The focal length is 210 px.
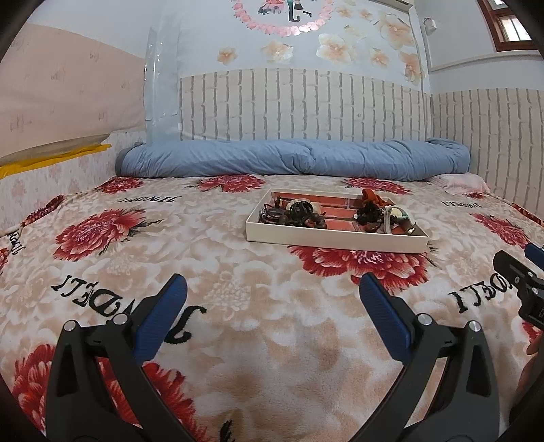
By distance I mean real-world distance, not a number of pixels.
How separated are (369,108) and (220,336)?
147.5 centimetres

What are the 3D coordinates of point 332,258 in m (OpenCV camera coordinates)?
(0.094, 0.065, 0.313)

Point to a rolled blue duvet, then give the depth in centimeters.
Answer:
(292, 163), 89.0 centimeters

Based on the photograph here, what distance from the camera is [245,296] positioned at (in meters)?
0.23

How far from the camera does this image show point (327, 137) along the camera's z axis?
125.3cm

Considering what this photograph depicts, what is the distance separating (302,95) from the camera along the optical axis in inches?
45.45

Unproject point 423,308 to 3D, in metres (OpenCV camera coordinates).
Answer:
(0.188, 0.114, 0.191)

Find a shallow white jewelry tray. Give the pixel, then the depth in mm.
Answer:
(335,241), 327 mm

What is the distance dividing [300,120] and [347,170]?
54.5 cm

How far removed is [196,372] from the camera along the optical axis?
13.4 centimetres

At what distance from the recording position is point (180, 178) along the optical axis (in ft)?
2.94

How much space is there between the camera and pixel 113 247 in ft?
1.01

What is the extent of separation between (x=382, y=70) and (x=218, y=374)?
65.95 inches

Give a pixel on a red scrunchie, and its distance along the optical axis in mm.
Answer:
(371,197), 471 mm

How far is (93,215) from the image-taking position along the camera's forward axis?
1.501 ft

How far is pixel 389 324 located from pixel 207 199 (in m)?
0.55

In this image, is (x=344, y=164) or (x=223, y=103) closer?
(x=344, y=164)

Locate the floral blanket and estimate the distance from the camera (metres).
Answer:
(238,265), 0.291 metres

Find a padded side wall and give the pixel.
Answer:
(51, 170)

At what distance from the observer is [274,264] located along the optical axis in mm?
299

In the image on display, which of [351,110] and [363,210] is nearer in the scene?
[363,210]

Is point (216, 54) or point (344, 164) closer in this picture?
point (344, 164)
